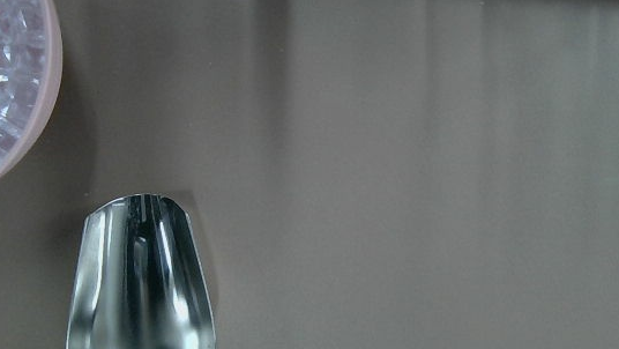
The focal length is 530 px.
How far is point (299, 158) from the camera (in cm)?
38.4
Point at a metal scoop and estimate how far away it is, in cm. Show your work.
Position in the image: (140, 329)
Edges: (70, 322), (214, 340)
Size in pixels = √((214 − 70)² + (340 − 322)²) = 145 px
Real size ≈ 9.5 cm
Distance from the camera = focal length × real size ÷ size in pixels = 530 × 9.5 ÷ 145 = 34.7 cm
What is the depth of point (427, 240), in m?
0.394
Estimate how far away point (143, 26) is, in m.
0.370
